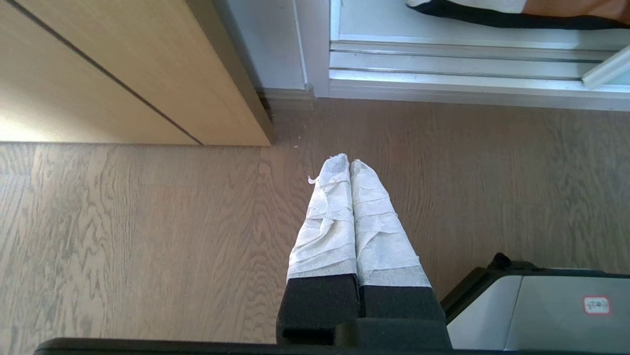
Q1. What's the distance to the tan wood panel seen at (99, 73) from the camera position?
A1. About 0.411 meters from the camera.

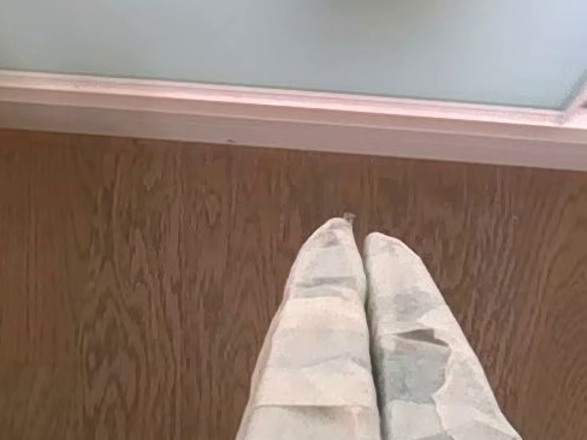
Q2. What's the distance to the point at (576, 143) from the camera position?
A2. About 0.733 meters from the camera.

